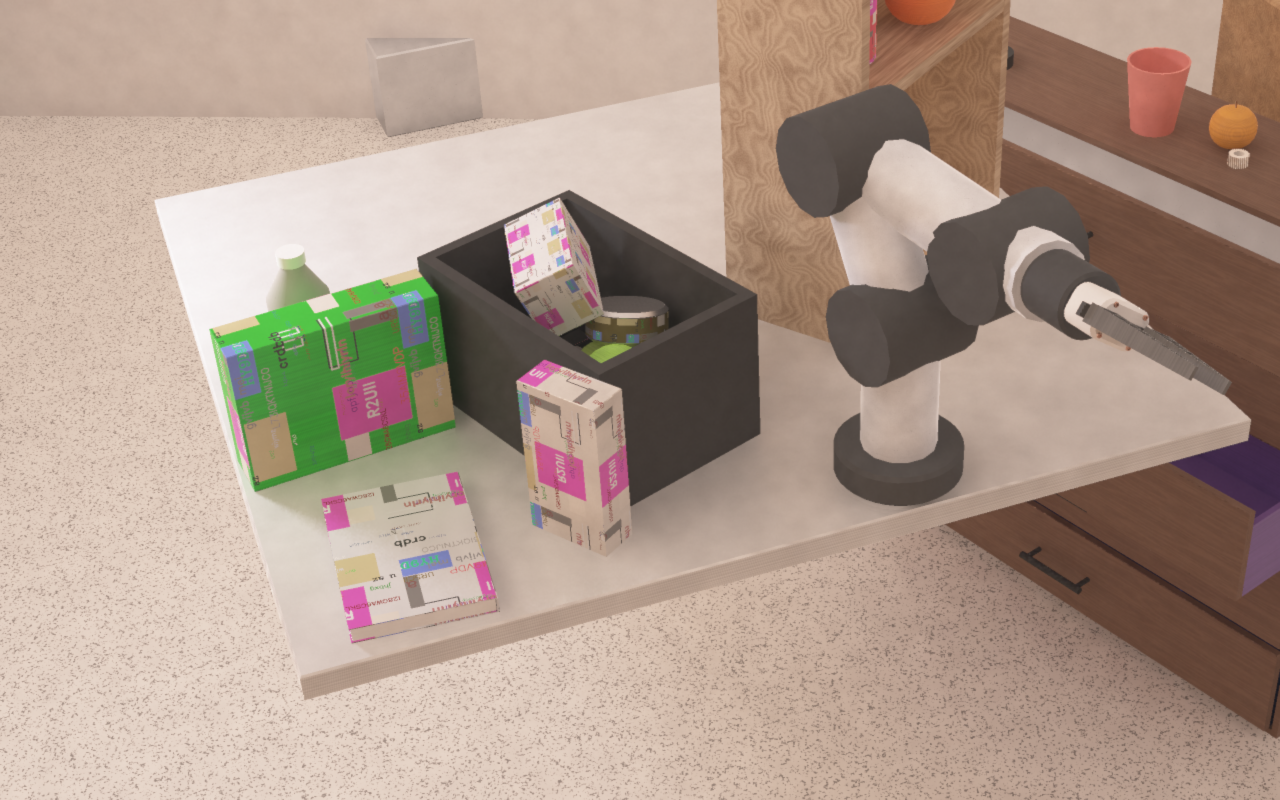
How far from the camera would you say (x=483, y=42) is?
4.351 meters

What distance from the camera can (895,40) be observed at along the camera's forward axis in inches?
81.70

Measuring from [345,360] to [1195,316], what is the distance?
1.112 meters

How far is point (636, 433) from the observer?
73.62 inches

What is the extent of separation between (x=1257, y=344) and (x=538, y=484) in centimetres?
100.5

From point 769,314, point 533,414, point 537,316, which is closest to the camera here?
point 533,414

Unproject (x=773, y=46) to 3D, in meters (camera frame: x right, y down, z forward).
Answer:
(0.136, -0.360, 1.968)

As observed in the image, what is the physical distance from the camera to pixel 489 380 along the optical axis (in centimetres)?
198.1

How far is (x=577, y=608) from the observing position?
5.915ft

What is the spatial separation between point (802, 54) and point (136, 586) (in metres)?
1.683

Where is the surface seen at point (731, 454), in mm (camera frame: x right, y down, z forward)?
(93, 56, 1972)

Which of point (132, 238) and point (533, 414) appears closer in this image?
point (533, 414)

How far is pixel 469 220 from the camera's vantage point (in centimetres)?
239.6

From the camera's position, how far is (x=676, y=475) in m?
1.937

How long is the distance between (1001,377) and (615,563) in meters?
0.495

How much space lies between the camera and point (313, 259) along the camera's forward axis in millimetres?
2339

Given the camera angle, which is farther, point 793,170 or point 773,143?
point 773,143
